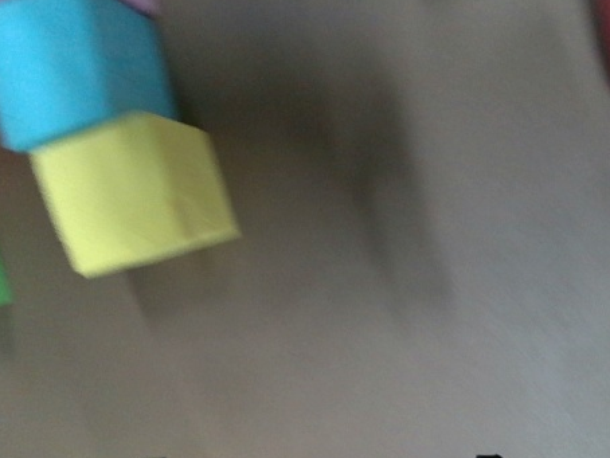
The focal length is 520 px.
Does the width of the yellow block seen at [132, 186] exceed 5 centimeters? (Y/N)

Y

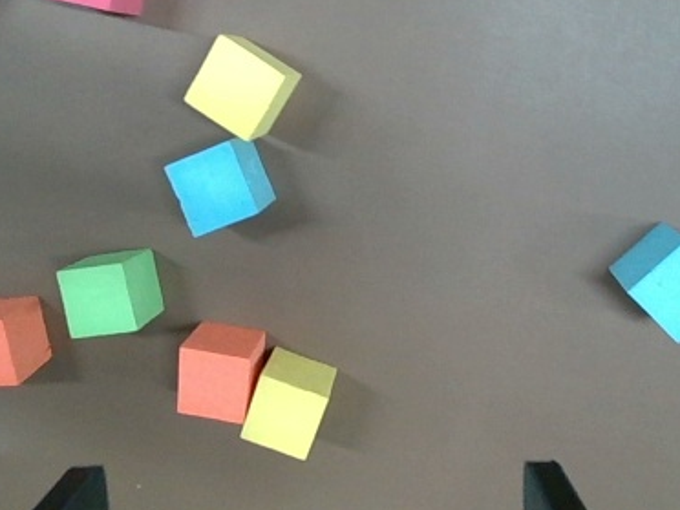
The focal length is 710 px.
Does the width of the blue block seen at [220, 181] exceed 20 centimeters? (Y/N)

N

